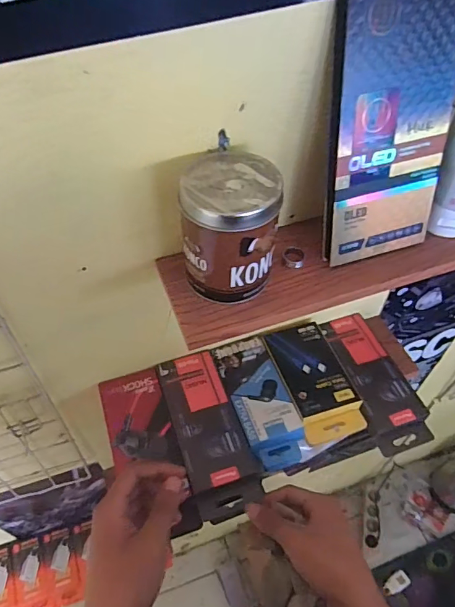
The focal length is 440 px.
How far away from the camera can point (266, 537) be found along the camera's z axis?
1.355 ft

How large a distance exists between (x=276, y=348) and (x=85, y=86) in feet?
1.18

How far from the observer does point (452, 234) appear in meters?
0.43

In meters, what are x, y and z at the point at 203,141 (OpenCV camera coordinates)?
(-0.019, -0.121, 0.343)

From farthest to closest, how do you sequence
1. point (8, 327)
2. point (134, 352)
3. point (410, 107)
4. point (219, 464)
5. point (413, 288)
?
point (413, 288)
point (134, 352)
point (219, 464)
point (8, 327)
point (410, 107)

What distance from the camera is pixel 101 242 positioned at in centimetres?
38.2

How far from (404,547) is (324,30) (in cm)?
149.1

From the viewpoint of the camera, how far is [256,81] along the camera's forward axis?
0.33 m

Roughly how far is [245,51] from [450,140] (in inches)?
7.35

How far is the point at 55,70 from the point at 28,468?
522mm

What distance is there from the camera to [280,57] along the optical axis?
322mm

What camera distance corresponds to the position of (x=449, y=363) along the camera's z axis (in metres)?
0.93

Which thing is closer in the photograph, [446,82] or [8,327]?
[446,82]

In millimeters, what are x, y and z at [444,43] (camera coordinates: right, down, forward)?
(152, -181, 337)

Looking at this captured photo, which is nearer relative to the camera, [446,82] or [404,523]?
[446,82]

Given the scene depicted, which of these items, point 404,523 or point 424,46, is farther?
point 404,523

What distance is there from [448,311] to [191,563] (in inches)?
41.77

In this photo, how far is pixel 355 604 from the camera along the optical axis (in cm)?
36.0

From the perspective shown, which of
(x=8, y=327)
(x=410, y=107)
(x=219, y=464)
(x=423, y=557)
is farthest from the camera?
(x=423, y=557)

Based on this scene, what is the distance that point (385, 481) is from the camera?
56.42 inches

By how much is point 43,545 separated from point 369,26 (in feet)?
2.95

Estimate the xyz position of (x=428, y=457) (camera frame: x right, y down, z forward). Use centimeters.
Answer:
(72.0, 56.0, 159.9)

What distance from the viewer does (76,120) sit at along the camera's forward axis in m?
0.30
